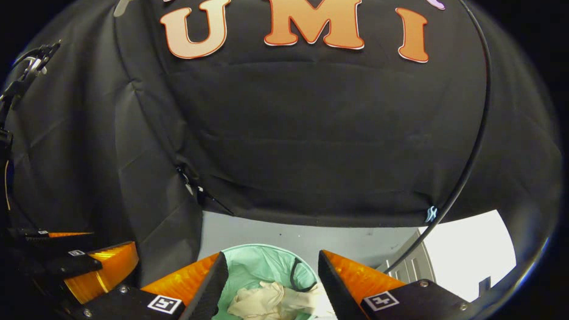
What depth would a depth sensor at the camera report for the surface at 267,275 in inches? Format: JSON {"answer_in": 23.3}
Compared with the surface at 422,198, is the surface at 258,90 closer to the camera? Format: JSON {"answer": true}
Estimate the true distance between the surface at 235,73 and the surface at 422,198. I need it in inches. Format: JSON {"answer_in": 54.5}
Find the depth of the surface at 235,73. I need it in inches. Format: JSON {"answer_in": 27.7}
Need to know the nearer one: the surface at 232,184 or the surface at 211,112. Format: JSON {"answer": "surface at 211,112"}
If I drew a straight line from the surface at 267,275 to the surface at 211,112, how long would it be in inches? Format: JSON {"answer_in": 32.2}
